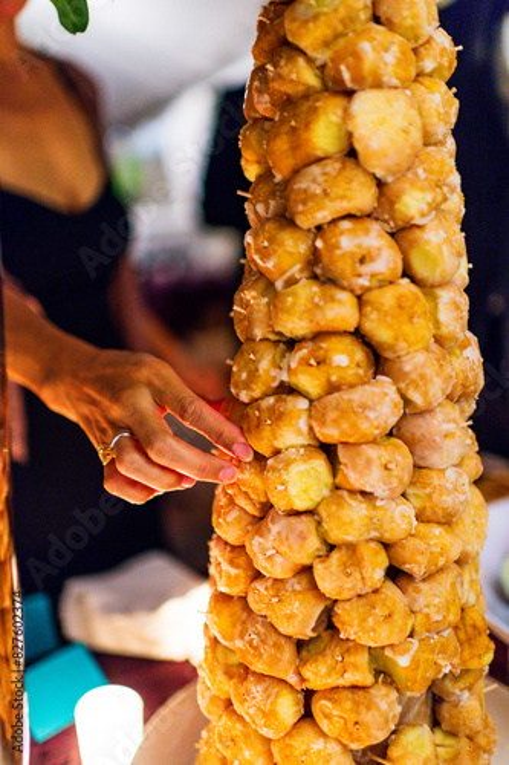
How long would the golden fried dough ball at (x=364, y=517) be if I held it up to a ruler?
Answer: About 4.6 cm
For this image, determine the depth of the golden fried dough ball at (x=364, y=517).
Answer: About 42.2 cm
